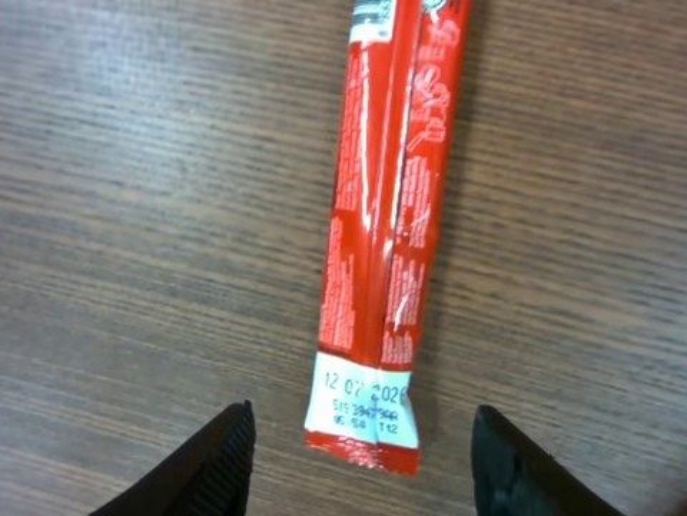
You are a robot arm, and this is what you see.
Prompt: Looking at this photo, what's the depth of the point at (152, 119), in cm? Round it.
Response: 14 cm

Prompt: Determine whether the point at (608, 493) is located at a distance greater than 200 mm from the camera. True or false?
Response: False

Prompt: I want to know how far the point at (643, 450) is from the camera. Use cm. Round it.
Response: 13 cm

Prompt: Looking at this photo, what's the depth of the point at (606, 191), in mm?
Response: 122 mm

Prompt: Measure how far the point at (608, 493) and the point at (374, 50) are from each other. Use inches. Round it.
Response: 6 in

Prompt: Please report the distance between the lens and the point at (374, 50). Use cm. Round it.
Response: 11 cm

